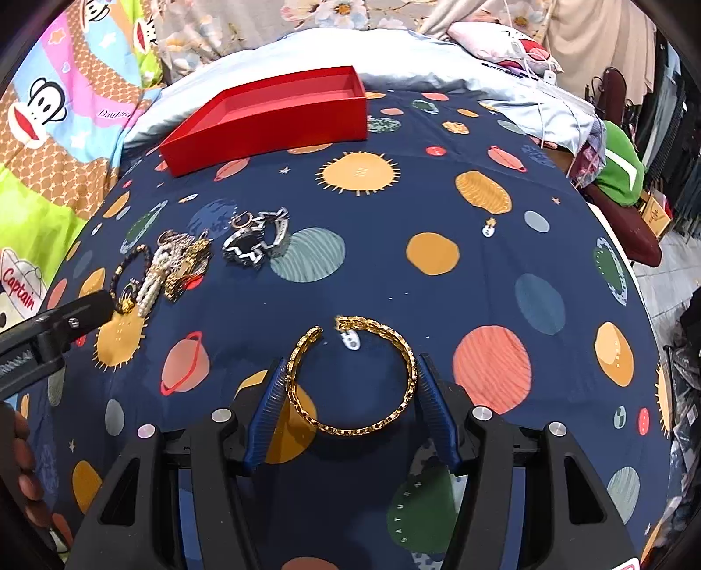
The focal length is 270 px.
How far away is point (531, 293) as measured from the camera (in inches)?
5.72

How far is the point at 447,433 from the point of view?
0.235ft

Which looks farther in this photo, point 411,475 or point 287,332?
point 287,332

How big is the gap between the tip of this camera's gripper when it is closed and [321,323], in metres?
0.032

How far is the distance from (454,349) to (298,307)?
88 mm

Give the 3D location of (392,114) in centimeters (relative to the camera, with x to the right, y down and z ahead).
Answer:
(5.4, -23.8, 29.8)

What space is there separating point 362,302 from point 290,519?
0.397 ft

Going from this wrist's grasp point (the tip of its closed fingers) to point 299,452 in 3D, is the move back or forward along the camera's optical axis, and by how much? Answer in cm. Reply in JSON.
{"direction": "back", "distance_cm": 2.0}

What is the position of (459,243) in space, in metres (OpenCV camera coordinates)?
(0.072, -0.035, 0.170)

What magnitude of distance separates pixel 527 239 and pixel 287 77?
17.61 inches

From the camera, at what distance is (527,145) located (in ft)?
0.857

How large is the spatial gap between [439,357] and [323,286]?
0.076 meters

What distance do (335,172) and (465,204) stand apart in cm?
11.4

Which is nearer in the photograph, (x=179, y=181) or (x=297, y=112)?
(x=297, y=112)

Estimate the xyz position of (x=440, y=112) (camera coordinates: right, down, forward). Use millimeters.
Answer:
(125, -258, 307)

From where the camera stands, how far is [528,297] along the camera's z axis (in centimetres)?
14.4

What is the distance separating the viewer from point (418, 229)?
0.178 metres

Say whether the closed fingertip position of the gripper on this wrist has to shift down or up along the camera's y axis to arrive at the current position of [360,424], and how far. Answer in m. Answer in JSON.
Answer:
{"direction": "down", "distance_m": 0.023}

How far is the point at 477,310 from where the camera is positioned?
0.142 meters

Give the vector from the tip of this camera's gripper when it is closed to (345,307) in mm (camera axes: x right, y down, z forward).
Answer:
(-5, -30, 21)

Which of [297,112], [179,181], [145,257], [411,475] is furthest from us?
[179,181]

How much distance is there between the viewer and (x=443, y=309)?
144 millimetres

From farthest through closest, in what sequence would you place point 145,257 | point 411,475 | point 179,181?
1. point 179,181
2. point 145,257
3. point 411,475

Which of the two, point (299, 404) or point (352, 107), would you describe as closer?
point (299, 404)

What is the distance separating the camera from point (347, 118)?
0.230 m

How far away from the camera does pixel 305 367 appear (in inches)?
5.23

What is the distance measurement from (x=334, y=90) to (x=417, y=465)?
0.518 m
